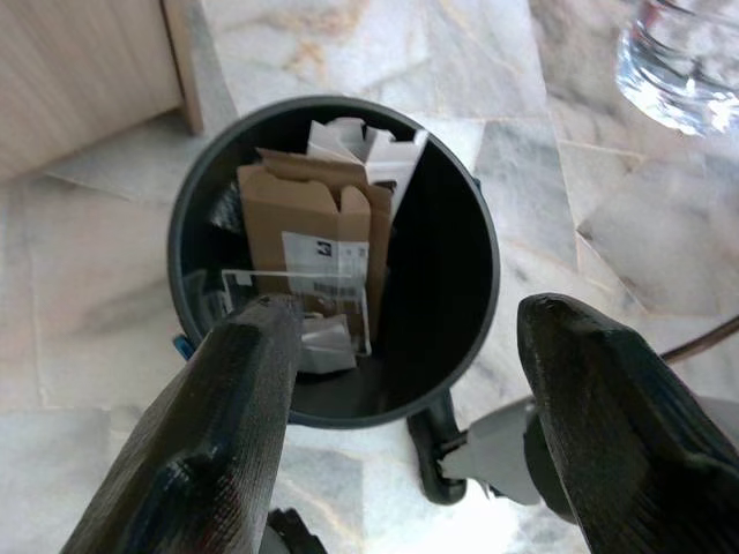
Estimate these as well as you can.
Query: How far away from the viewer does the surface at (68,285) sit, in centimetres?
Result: 59.5 centimetres.
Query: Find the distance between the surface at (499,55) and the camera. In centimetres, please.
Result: 83.1 centimetres.
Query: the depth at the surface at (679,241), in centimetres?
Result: 86.4 centimetres.
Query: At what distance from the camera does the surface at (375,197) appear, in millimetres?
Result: 445 millimetres.
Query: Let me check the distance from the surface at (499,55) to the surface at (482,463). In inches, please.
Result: 27.6 inches.
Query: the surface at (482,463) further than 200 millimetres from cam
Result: Yes.
